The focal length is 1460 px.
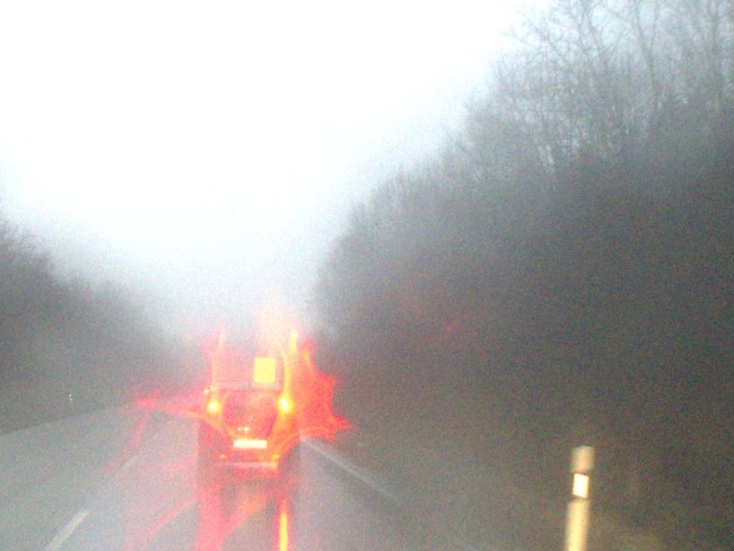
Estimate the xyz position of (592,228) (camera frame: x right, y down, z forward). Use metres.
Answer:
(5.75, -1.13, 38.29)

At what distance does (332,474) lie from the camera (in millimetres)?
22572

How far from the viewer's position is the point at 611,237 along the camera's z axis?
36.3m

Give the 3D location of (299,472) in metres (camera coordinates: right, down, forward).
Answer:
(-1.04, 2.91, 22.63)

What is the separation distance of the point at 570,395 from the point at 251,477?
10.5 meters

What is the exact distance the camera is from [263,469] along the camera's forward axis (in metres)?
22.7

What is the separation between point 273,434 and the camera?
74.6ft

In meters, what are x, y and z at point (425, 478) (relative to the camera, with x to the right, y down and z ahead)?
(0.83, 2.80, 21.15)

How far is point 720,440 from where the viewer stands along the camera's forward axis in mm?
20429

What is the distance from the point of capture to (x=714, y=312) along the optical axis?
1567cm

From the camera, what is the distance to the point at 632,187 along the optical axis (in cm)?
3863

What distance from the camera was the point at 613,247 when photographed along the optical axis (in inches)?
1437

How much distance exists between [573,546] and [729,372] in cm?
873

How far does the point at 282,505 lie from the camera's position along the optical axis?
74.5 feet
